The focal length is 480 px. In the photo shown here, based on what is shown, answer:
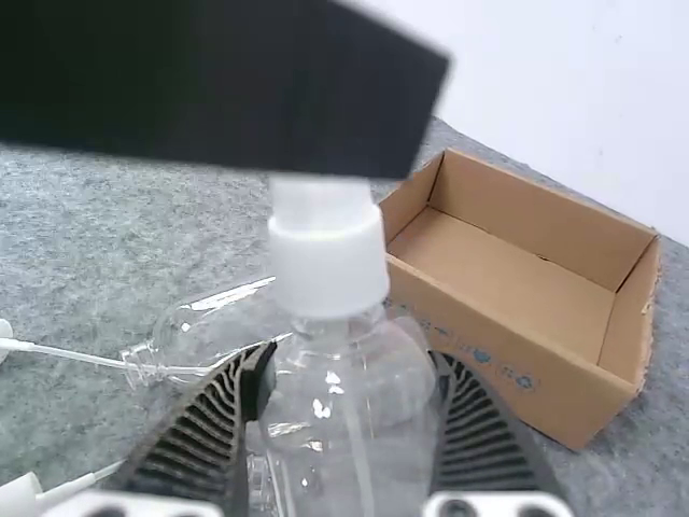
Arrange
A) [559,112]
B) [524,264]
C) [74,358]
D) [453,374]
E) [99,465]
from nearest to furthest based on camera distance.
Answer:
[453,374], [99,465], [74,358], [524,264], [559,112]

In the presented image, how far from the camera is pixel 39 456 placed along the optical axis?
0.198 metres

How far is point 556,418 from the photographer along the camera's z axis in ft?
0.775

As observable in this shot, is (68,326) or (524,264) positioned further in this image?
(524,264)

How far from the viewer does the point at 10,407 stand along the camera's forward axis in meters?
0.211

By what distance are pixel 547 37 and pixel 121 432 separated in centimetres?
43.9

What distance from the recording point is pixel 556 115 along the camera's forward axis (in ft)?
1.470

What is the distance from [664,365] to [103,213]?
36.8cm

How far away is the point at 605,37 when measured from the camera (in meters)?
0.398

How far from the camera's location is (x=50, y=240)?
29.2cm

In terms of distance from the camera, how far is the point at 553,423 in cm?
23.9

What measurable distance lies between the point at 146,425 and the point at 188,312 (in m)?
0.068

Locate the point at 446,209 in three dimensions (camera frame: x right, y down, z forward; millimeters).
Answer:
(72, -39, 384)

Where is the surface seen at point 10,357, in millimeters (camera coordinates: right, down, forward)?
(-163, 46, 229)

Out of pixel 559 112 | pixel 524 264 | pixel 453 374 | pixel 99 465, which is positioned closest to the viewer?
pixel 453 374

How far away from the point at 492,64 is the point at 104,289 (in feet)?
1.287

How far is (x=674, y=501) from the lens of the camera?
23.1cm

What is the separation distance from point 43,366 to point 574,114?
440 mm

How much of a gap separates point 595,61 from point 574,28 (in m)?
0.034

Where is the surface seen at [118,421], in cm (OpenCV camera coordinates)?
(-10.4, 7.2, 21.5)

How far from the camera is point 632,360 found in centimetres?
23.4

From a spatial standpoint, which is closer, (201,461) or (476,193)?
(201,461)

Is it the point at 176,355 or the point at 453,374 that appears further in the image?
the point at 176,355
